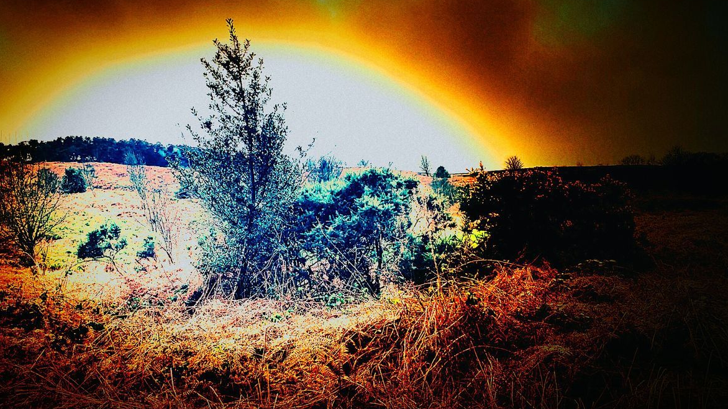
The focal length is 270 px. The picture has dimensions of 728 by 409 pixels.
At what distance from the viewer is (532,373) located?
2.42 m

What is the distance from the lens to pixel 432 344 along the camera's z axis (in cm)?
285

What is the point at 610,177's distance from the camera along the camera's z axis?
20.6 feet

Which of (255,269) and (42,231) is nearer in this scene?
(255,269)

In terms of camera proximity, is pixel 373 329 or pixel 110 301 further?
pixel 110 301

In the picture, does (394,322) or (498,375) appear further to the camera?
(394,322)

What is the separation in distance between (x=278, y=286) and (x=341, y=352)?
3167 millimetres

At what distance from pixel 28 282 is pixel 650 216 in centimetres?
1708

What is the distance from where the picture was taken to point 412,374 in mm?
2655

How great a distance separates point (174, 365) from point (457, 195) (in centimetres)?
706

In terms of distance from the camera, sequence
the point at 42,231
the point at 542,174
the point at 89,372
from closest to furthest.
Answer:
the point at 89,372, the point at 542,174, the point at 42,231

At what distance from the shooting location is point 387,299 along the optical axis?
3.91 m

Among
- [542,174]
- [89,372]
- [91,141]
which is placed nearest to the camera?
[89,372]

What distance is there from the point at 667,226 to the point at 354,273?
341 inches

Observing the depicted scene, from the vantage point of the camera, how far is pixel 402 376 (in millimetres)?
2626

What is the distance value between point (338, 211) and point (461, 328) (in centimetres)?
457

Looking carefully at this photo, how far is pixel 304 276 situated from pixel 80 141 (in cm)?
4131

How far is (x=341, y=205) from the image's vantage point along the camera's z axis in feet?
23.1

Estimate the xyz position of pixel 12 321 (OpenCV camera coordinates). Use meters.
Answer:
(-5.08, 1.69, 3.68)

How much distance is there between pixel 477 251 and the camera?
21.2 feet

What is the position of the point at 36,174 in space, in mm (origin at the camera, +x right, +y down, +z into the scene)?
(-13012, -1198, 10157)

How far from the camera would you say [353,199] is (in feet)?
23.1

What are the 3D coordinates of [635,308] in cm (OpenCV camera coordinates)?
(294, 113, 304)
